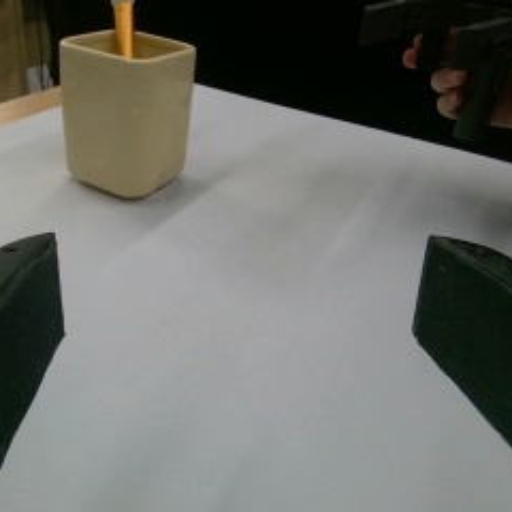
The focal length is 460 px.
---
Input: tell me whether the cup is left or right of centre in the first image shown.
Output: left
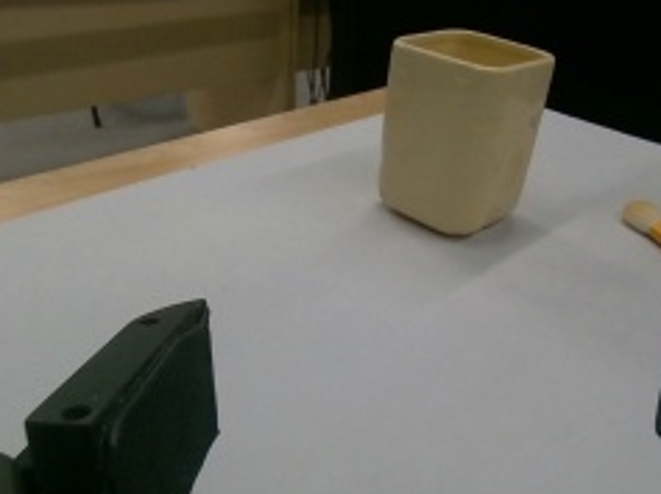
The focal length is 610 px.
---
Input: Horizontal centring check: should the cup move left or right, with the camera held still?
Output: left
